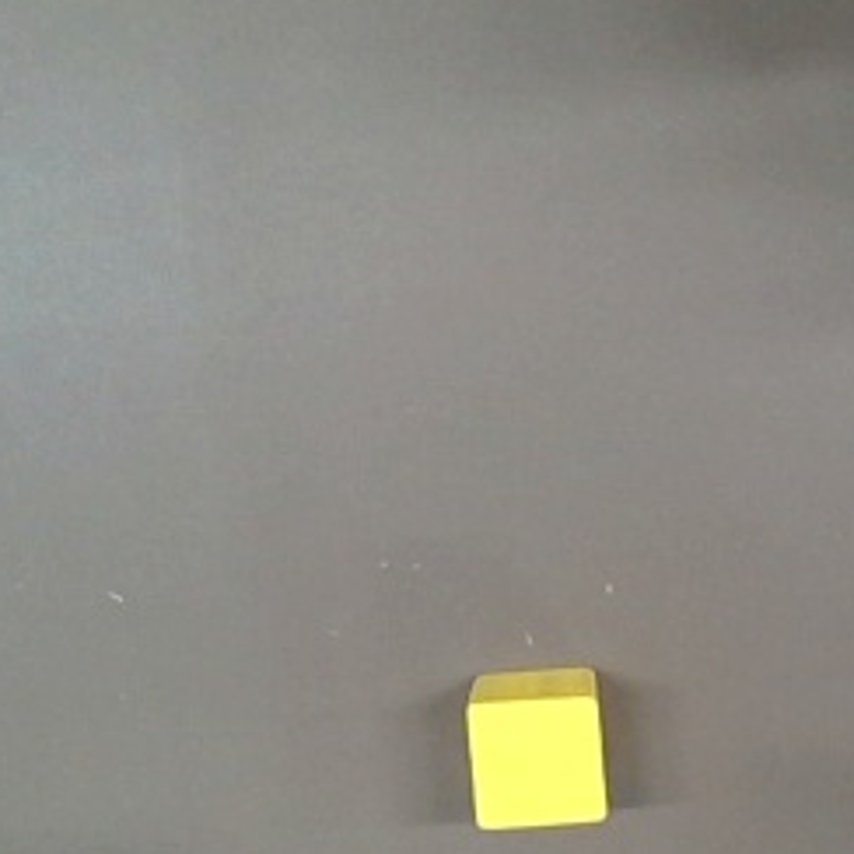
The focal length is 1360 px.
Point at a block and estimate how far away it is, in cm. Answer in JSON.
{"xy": [540, 747], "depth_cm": 50.4}
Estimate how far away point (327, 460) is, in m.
0.539
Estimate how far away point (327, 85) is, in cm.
51.8
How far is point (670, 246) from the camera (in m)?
0.524
